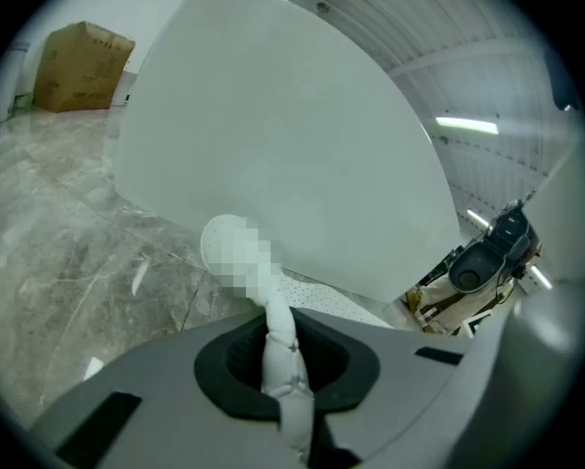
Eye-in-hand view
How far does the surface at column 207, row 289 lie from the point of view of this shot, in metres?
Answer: 0.260m
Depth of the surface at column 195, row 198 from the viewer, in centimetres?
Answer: 29.5cm
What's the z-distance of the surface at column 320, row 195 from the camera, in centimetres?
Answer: 33.4cm
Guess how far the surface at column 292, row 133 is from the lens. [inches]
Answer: 10.0in
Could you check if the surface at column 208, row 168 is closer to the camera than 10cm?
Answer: no
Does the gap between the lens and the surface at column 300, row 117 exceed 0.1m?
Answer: yes
